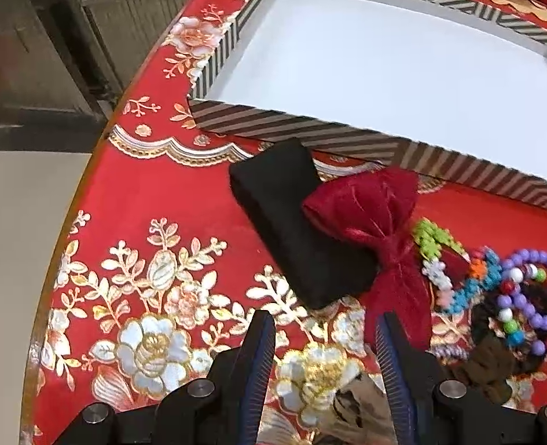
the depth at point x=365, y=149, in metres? 0.227
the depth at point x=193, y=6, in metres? 0.322
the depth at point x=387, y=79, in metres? 0.274
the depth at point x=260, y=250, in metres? 0.223
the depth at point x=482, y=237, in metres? 0.214
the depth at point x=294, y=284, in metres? 0.191
